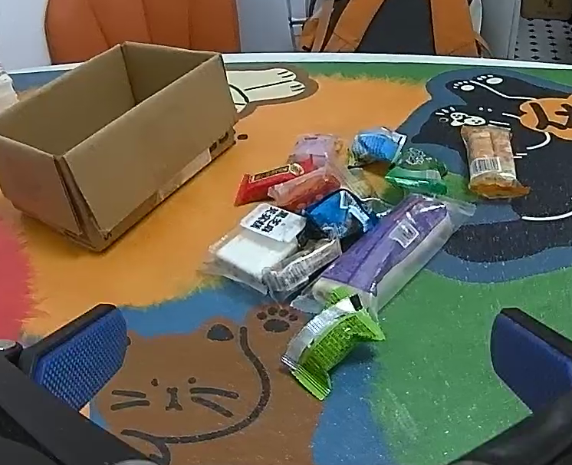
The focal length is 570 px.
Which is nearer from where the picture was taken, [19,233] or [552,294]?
[552,294]

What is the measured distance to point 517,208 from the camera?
0.445m

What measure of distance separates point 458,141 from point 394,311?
0.767 feet

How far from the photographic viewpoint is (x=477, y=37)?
904 millimetres

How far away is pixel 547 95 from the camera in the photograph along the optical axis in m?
0.587

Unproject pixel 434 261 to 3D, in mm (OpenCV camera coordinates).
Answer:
(109, 22, 414)

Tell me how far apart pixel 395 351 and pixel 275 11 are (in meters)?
1.208

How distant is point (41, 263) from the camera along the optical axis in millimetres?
485

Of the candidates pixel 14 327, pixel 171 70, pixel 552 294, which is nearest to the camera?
pixel 552 294

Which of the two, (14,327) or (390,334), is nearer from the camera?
(390,334)

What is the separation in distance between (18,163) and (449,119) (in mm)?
427

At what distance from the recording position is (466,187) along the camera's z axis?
1.565ft

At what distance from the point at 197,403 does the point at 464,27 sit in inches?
31.31

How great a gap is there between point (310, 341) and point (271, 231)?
0.111 metres

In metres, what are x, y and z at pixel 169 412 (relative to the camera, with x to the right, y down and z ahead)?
(-0.073, 0.114, 0.345)

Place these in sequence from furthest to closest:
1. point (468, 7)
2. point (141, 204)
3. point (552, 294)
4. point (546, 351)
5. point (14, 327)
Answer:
point (468, 7)
point (141, 204)
point (14, 327)
point (552, 294)
point (546, 351)

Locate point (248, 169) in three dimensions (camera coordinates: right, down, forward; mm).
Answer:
(-36, -61, 557)

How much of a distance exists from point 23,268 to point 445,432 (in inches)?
14.97

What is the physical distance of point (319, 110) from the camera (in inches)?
24.98

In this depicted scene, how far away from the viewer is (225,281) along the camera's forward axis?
43.4 centimetres

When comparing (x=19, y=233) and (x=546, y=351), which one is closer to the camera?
(x=546, y=351)

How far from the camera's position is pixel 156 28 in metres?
1.341

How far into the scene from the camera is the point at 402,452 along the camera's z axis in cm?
29.8
